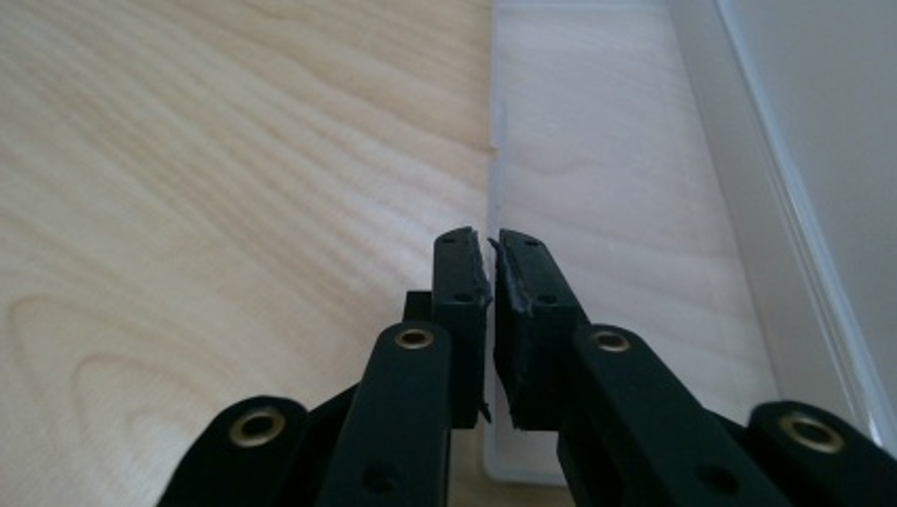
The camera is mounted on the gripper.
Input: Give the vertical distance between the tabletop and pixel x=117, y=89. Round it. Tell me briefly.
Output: Its height is 0.00 meters.
